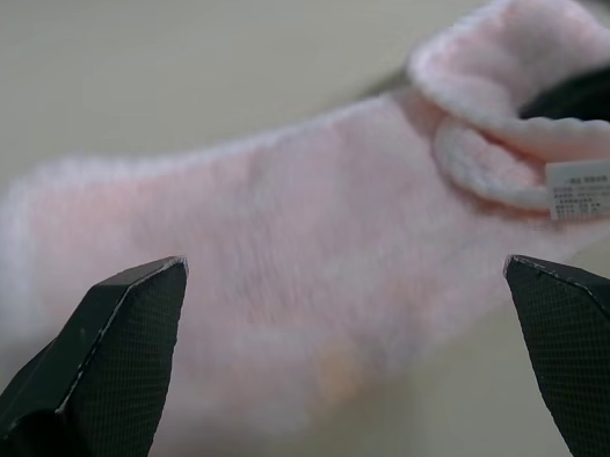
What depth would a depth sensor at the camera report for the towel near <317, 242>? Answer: around 166mm
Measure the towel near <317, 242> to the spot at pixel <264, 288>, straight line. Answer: around 27mm
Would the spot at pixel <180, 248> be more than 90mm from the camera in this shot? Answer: yes
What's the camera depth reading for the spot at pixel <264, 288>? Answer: around 152mm
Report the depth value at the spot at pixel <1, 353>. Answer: around 125mm
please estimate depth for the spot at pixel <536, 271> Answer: around 90mm
